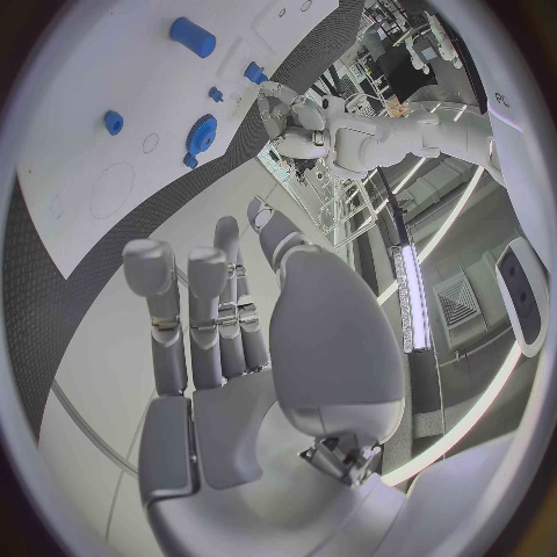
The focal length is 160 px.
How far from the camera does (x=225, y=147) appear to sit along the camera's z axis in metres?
0.350

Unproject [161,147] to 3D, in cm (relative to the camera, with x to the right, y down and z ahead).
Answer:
(-15.2, -14.3, 15.4)

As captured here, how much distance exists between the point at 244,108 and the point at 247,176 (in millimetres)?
984

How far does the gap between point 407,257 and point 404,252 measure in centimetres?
2.4

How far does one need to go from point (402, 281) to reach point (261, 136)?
0.764 meters

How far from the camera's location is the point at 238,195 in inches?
44.33

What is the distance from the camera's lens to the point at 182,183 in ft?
0.981

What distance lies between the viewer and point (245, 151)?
529 millimetres

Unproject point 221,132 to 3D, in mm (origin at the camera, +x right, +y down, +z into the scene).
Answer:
(-112, -250, 271)

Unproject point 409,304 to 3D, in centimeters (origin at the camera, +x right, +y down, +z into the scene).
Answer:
(56.4, 8.6, 50.6)

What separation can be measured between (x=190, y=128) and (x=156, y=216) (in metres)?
0.179

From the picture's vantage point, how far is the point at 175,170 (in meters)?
0.225

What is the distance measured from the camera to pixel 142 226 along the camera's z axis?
0.801ft

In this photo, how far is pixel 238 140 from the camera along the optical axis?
1.292ft

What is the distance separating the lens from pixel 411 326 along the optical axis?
1.573 feet

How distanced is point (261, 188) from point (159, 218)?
43.73 inches

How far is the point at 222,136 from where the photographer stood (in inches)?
11.27

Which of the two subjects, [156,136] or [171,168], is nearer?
[156,136]

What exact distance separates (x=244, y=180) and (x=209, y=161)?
90.5 cm
